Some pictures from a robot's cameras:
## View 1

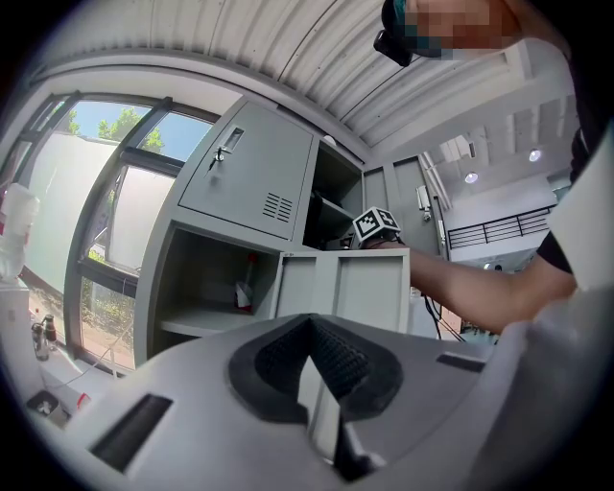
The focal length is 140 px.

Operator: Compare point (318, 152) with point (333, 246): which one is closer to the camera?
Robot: point (333, 246)
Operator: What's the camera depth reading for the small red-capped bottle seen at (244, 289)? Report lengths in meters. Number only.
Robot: 0.500
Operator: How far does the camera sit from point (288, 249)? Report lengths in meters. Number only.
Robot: 0.332
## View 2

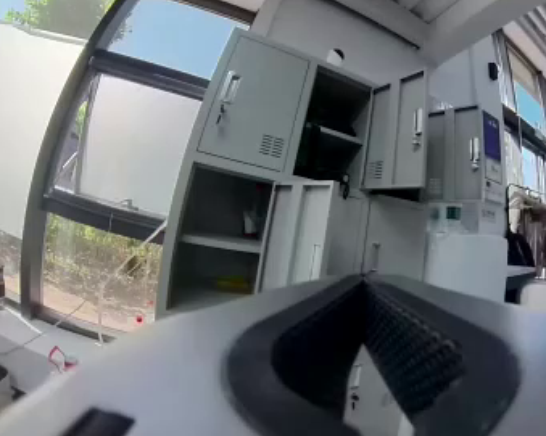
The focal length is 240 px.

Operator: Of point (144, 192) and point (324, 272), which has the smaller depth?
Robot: point (324, 272)
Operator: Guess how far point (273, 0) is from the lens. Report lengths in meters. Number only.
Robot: 1.092
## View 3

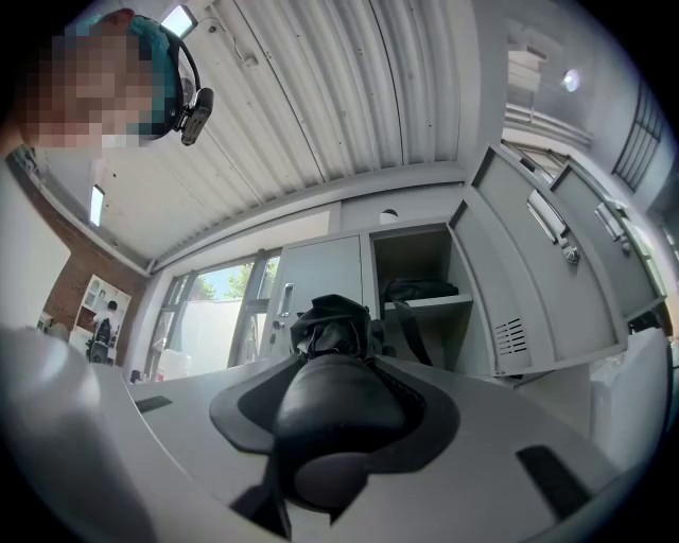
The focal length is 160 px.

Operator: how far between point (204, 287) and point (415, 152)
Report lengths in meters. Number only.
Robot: 2.994
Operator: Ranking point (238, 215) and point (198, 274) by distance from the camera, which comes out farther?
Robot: point (198, 274)
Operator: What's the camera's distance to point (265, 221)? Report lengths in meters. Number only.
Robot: 1.501
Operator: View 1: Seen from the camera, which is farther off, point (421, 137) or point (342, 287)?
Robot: point (421, 137)
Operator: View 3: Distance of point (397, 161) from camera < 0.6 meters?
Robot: No
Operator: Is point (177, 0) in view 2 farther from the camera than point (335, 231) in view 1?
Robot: Yes
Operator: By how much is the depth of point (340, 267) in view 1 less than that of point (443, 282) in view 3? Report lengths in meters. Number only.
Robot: 0.188
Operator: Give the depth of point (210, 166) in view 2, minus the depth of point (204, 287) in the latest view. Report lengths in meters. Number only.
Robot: -1.239
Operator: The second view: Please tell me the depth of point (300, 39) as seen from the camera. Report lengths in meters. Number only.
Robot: 1.156
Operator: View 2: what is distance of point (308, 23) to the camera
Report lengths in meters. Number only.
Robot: 1.158
